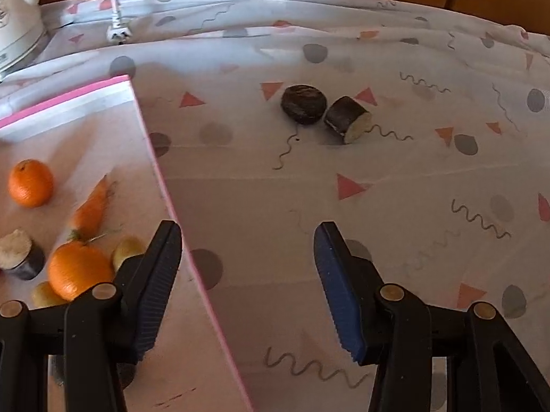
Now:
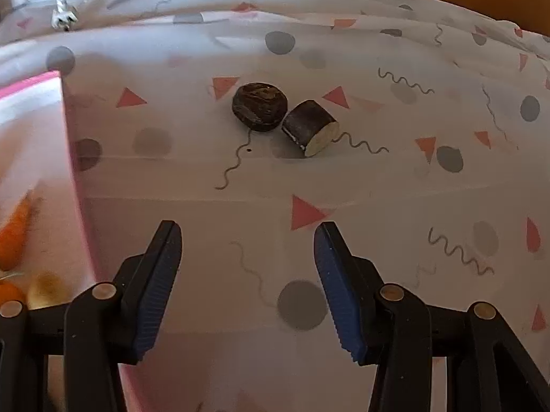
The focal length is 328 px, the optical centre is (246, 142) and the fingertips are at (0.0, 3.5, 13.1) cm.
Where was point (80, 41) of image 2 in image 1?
[137, 52]
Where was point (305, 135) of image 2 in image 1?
[344, 124]
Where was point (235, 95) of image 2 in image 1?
[283, 95]
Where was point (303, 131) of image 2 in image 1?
[342, 120]
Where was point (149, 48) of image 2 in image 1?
[201, 58]
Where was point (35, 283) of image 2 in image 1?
[122, 245]
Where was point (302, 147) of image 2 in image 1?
[342, 135]
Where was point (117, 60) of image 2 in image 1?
[174, 69]
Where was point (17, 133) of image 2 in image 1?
[87, 129]
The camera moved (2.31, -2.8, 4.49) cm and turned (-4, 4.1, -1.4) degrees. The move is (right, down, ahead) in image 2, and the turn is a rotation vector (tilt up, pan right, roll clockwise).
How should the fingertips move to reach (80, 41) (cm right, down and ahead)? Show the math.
Match in image 1: (137, 52)
Lens distortion: too large to triangulate
Depth ≈ 27.7 cm
Right of the camera ≈ -16.1 cm
Down from the camera ≈ -9.8 cm
From the fingertips = (right, down, depth) - fingertips = (-16.1, -9.8, 27.7) - (0.0, 3.5, 13.1) = (-16.1, -13.3, 14.6) cm
Between the fingers? no
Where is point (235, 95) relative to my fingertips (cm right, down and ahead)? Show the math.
Match in image 1: (283, 95)
Lens distortion: small
With the camera's turn undone = (283, 95) rotated by (4, -4.1, 1.4) degrees = (261, 72)
Parallax in x = 261 - 235 = 26 px
Pixels from centre = 261 - 246 = 15 px
Depth = (focal length · move right - pixels from centre · move ahead) / parallax = (328 · 2.31 - 15 · 4.49) / 26 = (757.68 - 67.35) / 26 = 690.33 / 26 = 26.6 cm
Right of the camera = (x - centre x) · depth / focal length = (235 - 246) · 26.6 / 328 = -0.9 cm
Down from the camera = (y - centre y) · depth / focal length = (95 - 142) · 26.6 / 328 = -3.8 cm
From the fingertips = (right, down, depth) - fingertips = (-0.9, -3.8, 26.6) - (0.0, 3.5, 13.1) = (-0.9, -7.3, 13.5) cm
Between the fingers? no
